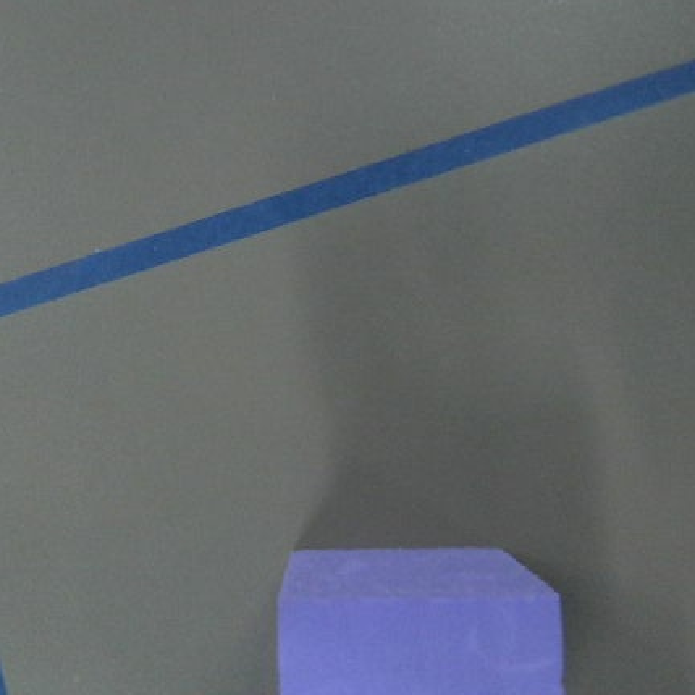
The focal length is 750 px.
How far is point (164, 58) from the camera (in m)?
0.246
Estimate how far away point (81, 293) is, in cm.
23.7
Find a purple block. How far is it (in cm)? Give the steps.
Pixel: (375, 621)
Edge pixels: (278, 621), (560, 621)
Size in pixels = 560 - 278 = 282 px
Actual size: about 6.0 cm
Distance from the camera = focal length * actual size / size in pixels = 750 * 6.0 / 282 = 16.0 cm
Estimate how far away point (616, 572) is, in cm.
22.2
